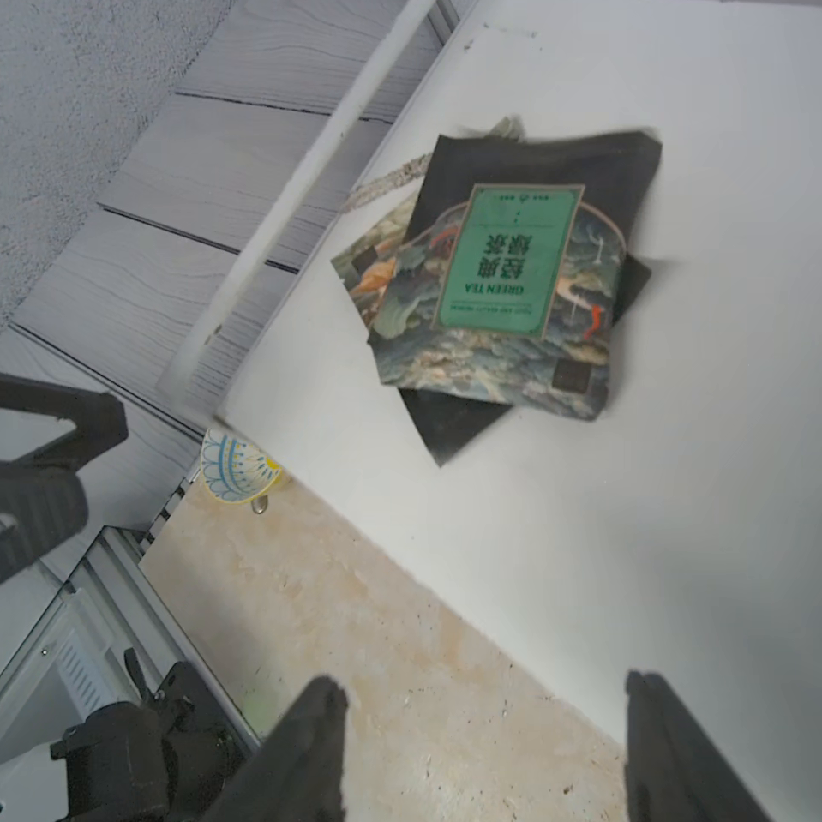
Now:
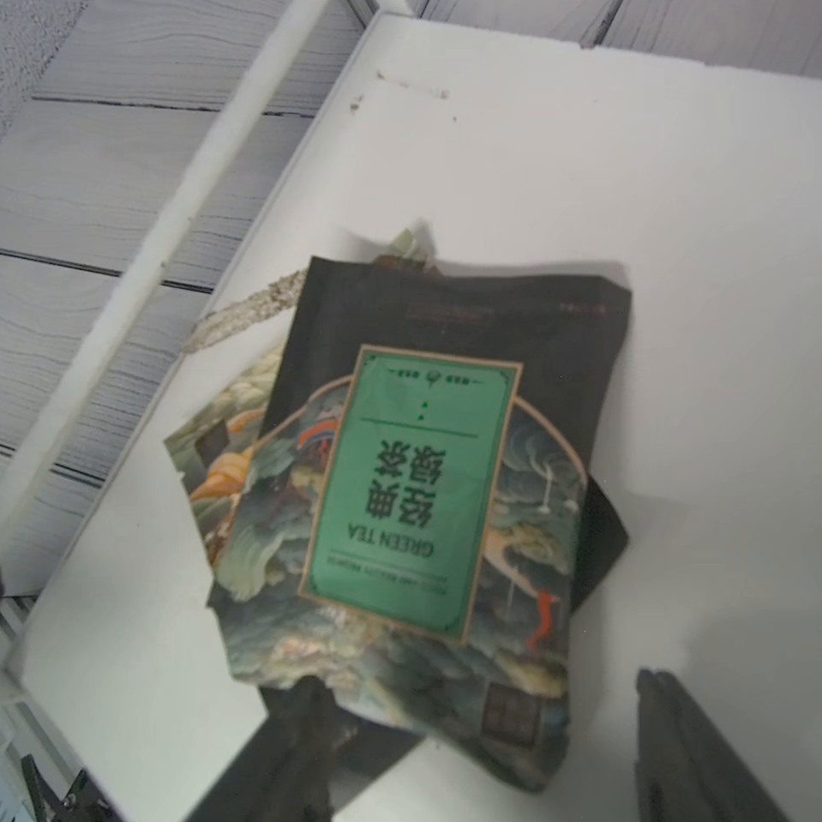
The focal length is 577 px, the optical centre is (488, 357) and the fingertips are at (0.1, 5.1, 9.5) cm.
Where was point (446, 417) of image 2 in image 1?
[532, 218]
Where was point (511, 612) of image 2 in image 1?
[573, 319]
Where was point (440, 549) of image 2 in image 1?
[527, 289]
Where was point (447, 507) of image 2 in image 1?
[532, 266]
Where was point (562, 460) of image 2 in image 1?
[610, 234]
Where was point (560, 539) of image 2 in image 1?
[607, 277]
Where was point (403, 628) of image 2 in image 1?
[502, 335]
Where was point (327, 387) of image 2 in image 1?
[450, 210]
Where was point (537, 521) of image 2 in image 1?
[592, 268]
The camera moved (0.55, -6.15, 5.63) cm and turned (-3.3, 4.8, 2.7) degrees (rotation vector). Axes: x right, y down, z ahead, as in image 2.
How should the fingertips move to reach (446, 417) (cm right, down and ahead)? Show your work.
Match in image 1: (532, 218)
Lens distortion: small, but non-square pixels can throw off triangulation
Estimated depth ≈ 11.8 cm
Right of the camera = (x - centre x) × depth / focal length = (446 - 488) × 11.8 / 577 = -0.9 cm
Down from the camera = (y - centre y) × depth / focal length = (417 - 357) × 11.8 / 577 = 1.2 cm
From the fingertips = (right, down, depth) - fingertips = (-0.9, 1.2, 11.8) - (0.1, 5.1, 9.5) = (-1.0, -3.9, 2.3) cm
Between the fingers? no
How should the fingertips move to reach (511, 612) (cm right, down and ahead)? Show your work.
Match in image 1: (573, 319)
Lens distortion: small
With the camera's turn undone = (573, 319) rotated by (3.3, -4.8, -2.7) degrees = (522, 283)
Disparity in y = 283 - 612 = -329 px
Pixels from centre = 283 - 357 = -74 px
Depth = (focal length × move down - pixels from centre × move ahead) / disparity = (577 × (-6.15) - (-74) × 5.63) / (-329) = (-3548.55 - (-416.62)) / (-329) = -3131.93 / (-329) = 9.5 cm
Right of the camera ≈ 0.4 cm
Down from the camera ≈ 3.9 cm
From the fingertips = (right, down, depth) - fingertips = (0.4, 3.9, 9.5) - (0.1, 5.1, 9.5) = (0.3, -1.2, 0.0) cm
Between the fingers? maybe
